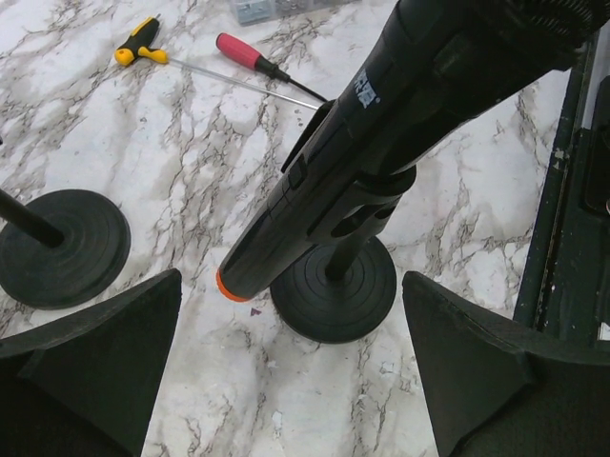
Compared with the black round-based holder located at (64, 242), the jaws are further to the right in the image.
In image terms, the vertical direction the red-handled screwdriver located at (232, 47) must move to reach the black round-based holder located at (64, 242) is down.
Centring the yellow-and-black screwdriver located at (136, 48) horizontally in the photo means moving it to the right.
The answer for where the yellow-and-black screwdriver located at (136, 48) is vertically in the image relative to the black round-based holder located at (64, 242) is up.
